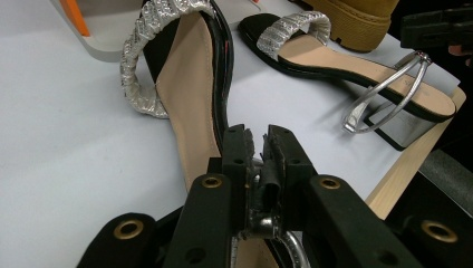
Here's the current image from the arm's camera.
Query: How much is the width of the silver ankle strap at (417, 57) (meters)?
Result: Approximately 0.029 meters.
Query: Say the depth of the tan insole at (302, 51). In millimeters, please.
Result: Maybe 293 millimeters.
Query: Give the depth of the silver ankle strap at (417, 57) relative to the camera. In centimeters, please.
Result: It's roughly 21.3 centimeters from the lens.
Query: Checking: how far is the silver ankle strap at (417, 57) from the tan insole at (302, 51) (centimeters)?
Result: Just about 11.8 centimeters.
